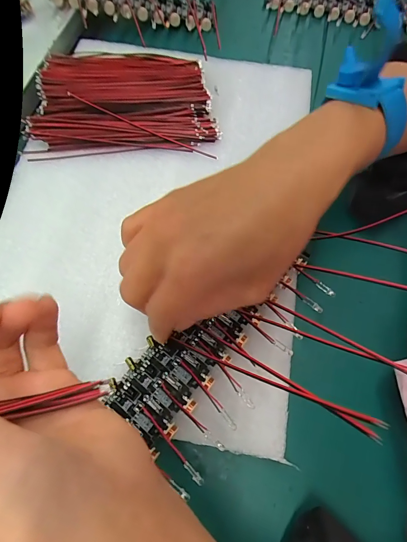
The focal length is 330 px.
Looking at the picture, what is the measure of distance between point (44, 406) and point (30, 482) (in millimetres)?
41

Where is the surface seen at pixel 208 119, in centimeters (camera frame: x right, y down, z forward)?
(0.4, -12.4, 27.0)

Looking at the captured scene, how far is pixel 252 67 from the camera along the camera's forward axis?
0.987 feet

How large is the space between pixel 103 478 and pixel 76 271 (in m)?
0.145

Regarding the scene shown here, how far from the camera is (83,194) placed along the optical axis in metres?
0.245

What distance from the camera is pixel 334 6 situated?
348 mm

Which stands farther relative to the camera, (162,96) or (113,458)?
(162,96)

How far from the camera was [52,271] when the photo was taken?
0.221m

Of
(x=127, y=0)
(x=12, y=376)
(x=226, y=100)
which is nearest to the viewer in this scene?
(x=12, y=376)

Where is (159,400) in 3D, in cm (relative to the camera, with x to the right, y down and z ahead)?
(-2.4, 7.2, 18.4)

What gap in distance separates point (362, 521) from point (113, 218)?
235 millimetres

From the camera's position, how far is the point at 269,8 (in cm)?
34.5

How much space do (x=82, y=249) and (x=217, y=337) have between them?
0.359 feet

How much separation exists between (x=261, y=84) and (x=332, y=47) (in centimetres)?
11.6

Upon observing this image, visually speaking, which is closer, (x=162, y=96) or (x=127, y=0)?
(x=162, y=96)

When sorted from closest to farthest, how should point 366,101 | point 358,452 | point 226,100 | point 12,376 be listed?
point 12,376, point 366,101, point 358,452, point 226,100

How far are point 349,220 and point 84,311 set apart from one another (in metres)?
0.193

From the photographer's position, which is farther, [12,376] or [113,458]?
[12,376]

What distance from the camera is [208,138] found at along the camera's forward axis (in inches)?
10.32

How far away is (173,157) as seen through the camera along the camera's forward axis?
25.7cm

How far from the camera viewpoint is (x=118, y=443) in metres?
0.115

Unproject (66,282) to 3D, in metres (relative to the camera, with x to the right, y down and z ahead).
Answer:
(-0.090, 0.008, 0.217)

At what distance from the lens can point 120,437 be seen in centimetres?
11.7
